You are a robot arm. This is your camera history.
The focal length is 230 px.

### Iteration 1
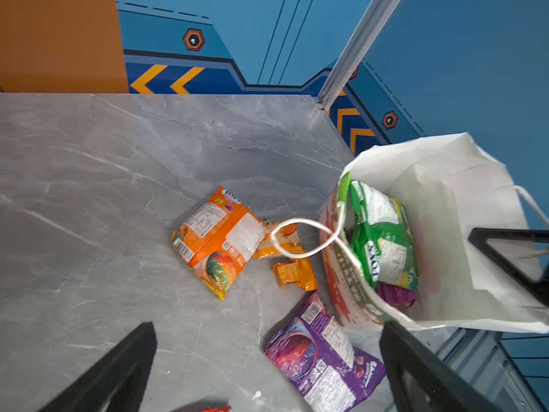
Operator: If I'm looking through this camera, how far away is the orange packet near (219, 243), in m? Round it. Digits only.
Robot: 0.38
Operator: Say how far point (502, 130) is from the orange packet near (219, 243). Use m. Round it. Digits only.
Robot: 0.59
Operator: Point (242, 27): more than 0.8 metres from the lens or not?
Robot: nope
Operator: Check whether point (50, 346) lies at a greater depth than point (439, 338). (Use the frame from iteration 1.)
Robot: nope

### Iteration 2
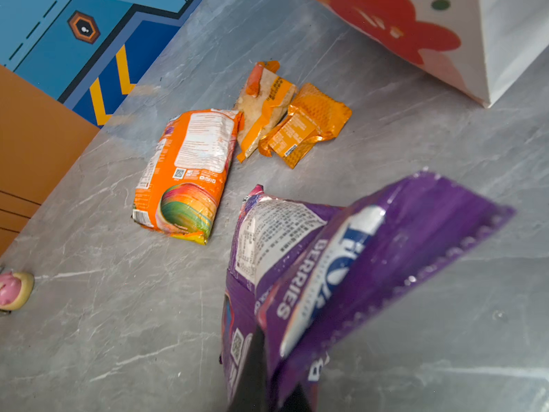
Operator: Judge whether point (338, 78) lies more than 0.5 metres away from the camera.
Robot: nope

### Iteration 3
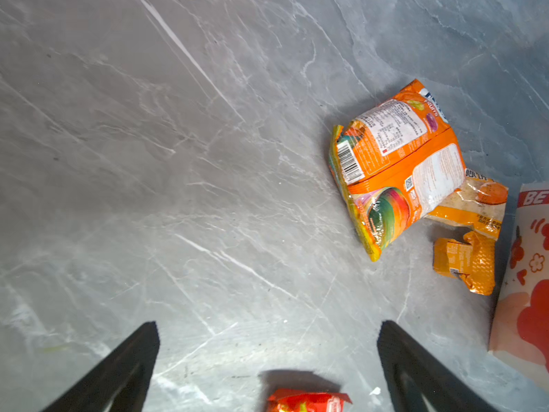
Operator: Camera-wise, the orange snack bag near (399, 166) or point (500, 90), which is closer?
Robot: orange snack bag near (399, 166)
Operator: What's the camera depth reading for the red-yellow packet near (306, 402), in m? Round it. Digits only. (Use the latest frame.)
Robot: 0.21
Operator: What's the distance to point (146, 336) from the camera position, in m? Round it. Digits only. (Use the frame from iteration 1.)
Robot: 0.09
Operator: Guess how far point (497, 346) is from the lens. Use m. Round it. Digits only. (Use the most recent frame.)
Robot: 0.29
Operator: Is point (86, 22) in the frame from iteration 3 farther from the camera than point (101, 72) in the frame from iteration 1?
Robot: nope
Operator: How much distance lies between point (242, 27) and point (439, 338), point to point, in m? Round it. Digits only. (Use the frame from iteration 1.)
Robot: 0.76
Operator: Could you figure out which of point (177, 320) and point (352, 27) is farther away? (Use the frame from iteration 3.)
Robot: point (352, 27)
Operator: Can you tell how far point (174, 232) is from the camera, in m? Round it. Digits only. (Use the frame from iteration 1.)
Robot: 0.37
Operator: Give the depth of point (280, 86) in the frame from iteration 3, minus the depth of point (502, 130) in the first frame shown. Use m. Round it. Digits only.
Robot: -0.24
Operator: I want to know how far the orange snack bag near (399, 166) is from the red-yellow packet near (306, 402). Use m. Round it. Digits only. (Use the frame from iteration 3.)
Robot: 0.22
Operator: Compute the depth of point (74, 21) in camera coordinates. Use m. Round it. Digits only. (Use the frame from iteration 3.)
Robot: 0.18
